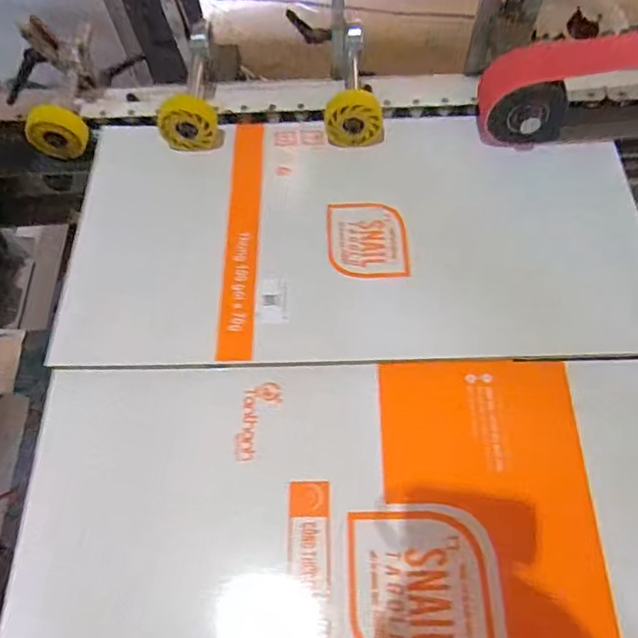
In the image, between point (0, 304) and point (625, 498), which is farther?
point (0, 304)

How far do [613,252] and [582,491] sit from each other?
1.046 ft

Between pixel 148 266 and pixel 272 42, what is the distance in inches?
59.67

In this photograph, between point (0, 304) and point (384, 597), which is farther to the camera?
point (0, 304)

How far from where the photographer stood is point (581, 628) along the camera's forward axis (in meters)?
0.51

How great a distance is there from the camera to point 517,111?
70.5 centimetres

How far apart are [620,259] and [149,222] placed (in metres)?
0.68

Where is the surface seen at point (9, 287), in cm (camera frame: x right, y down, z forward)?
(-68.0, -7.0, 120.5)

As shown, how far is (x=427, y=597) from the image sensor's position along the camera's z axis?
0.52m

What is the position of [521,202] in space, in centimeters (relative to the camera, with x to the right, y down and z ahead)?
(28.4, -16.4, 76.7)

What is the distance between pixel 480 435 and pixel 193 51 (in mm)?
661

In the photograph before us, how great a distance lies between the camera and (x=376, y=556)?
540 mm

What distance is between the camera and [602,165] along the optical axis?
2.415 ft

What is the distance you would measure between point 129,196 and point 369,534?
0.59m

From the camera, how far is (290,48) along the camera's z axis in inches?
81.42

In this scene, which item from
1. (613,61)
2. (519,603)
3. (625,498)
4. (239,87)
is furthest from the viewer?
(239,87)

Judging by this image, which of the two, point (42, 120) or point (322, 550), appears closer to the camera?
point (322, 550)

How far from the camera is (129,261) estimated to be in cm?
86.2

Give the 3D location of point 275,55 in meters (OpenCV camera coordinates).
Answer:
(-0.165, -1.000, 2.079)

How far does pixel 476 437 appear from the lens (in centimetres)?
58.7

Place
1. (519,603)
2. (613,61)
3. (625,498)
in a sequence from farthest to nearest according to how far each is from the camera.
(613,61) → (625,498) → (519,603)

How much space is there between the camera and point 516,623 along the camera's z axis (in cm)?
51.4

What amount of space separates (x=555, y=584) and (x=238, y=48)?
2.04 metres
